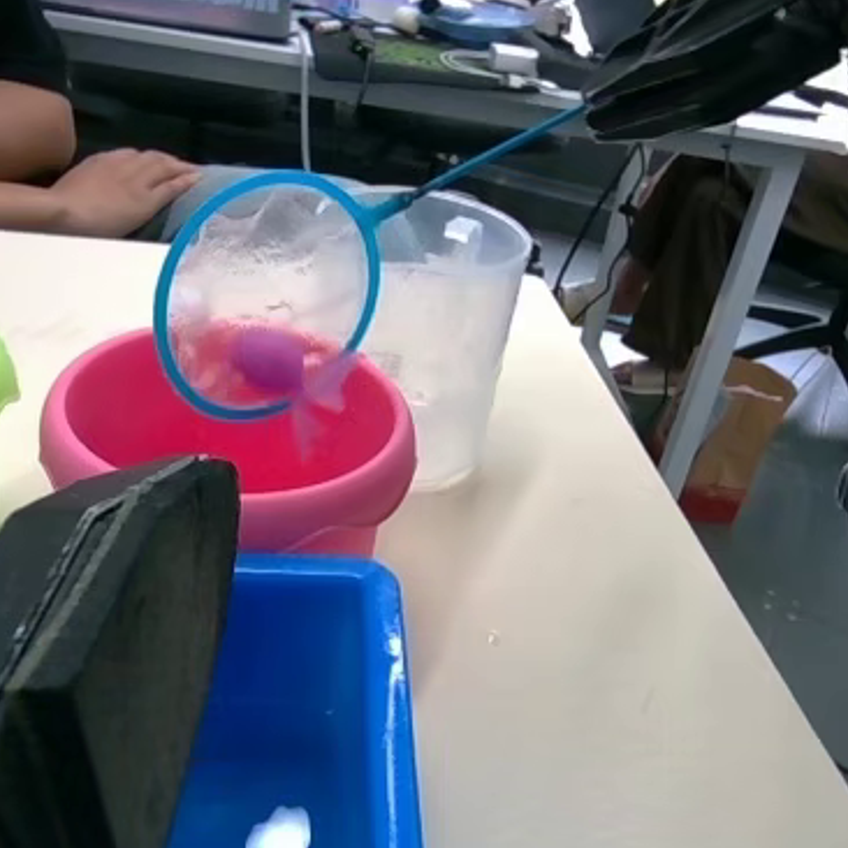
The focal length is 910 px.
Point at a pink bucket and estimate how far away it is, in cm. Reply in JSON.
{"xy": [112, 413], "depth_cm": 29.8}
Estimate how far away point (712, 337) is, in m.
1.34
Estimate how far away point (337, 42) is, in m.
1.02
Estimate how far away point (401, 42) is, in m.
1.06
